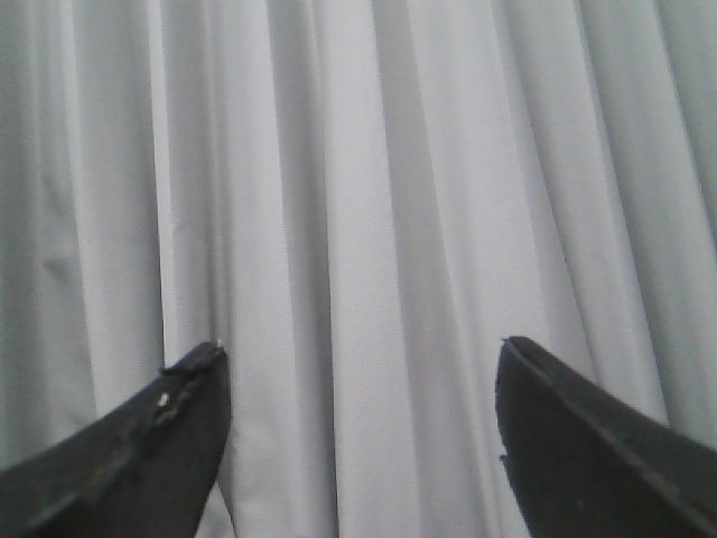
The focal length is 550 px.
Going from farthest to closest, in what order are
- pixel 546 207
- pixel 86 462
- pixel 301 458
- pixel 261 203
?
pixel 546 207 > pixel 261 203 > pixel 301 458 > pixel 86 462

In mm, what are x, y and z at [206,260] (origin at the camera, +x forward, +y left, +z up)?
(611, 169, -16)

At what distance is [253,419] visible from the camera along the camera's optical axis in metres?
0.60

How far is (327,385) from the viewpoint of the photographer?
0.61 m

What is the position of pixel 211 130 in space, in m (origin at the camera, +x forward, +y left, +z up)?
(0.650, 0.174, 0.136)

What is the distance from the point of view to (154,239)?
2.041 ft

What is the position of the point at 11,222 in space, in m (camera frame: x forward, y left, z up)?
(0.640, 0.399, 0.028)

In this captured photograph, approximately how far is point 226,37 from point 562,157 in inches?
17.40

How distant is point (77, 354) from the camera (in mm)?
634

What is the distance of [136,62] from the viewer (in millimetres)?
657

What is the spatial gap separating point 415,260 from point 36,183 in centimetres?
46.0

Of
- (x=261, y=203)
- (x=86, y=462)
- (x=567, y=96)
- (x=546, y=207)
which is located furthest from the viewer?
(x=567, y=96)

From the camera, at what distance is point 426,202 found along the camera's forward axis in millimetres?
679

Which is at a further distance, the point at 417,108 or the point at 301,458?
the point at 417,108

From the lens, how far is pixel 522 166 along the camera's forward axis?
648mm

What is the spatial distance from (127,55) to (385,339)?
1.456 feet

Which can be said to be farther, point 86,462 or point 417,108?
point 417,108

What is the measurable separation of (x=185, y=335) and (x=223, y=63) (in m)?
0.32

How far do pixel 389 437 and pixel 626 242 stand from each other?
0.37 meters

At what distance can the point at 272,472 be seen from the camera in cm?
58.5

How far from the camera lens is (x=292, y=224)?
61.7 centimetres

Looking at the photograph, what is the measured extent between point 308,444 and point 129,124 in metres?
0.41
